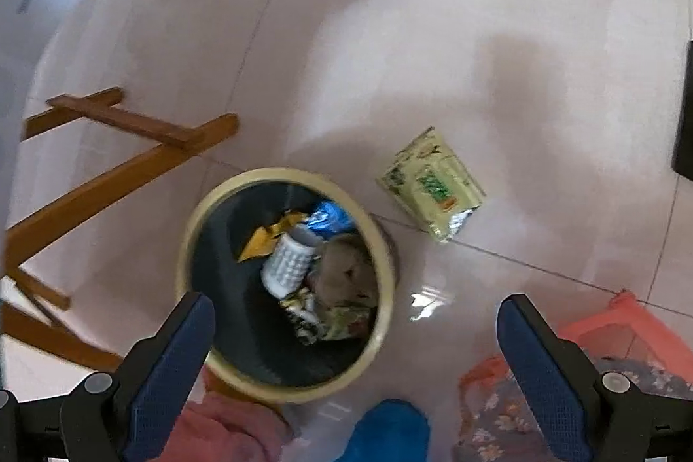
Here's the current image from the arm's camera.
To find the checked paper cup in the image after spotting the green-yellow snack packet at (433, 182), should I look right or left?
Left.

Would it be false to say the checked paper cup is to the left of the green-yellow snack packet at (433, 182) from the camera's view?
No.

